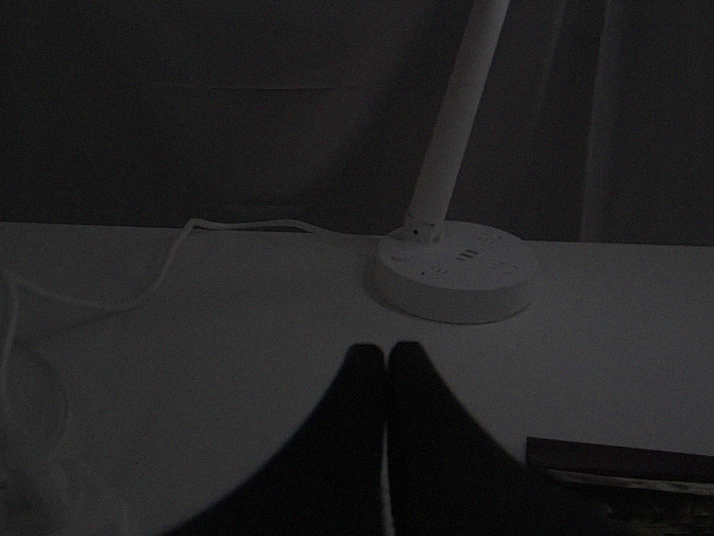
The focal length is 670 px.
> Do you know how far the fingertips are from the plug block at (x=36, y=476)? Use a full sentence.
Right now, the plug block at (x=36, y=476) is 0.266 m from the gripper tips.
